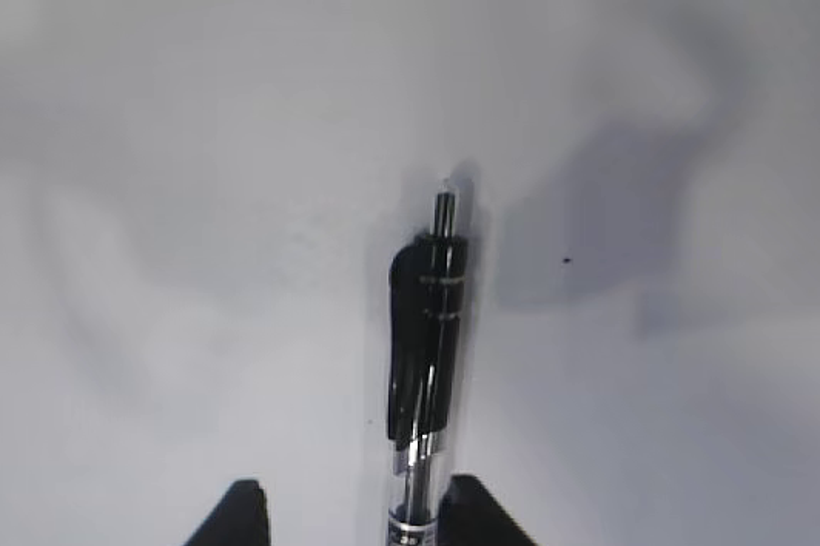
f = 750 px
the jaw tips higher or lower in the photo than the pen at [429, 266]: lower
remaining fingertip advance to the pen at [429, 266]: 5.0 centimeters
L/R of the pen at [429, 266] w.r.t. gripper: right
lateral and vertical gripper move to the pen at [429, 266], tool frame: 1.8 centimeters to the right; 2.2 centimeters up
